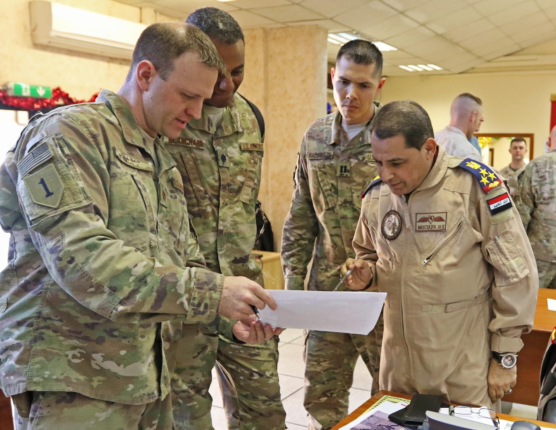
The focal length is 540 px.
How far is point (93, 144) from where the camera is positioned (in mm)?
1347

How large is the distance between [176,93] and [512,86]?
1025 centimetres

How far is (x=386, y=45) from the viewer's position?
25.3ft

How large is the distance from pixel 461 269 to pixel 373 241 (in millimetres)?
378

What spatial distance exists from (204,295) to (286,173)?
5.00m

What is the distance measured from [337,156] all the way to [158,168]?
1.14 metres

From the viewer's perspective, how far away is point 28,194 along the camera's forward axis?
1.23 m

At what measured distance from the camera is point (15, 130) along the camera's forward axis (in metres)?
4.31

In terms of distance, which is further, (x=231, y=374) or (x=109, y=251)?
(x=231, y=374)

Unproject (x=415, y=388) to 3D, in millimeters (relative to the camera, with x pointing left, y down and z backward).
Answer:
(-474, 596, -1853)

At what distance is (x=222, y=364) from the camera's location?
7.39ft

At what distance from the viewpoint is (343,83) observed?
2479 millimetres

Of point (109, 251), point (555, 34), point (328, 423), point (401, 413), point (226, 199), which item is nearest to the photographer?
point (109, 251)

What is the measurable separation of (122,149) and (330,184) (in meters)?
1.30

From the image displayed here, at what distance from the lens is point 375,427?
60.2 inches

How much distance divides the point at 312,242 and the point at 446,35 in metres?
5.79

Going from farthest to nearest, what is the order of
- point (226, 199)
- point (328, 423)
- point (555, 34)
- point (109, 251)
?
1. point (555, 34)
2. point (328, 423)
3. point (226, 199)
4. point (109, 251)

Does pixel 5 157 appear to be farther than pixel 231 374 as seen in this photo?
No

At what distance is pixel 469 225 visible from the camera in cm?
179

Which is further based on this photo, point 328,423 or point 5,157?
point 328,423

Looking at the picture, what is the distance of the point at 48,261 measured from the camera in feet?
4.06

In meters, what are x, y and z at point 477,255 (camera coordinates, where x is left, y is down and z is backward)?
(-0.67, 0.13, -1.80)

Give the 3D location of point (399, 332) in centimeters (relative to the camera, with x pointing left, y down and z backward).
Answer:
(-42, 41, -188)
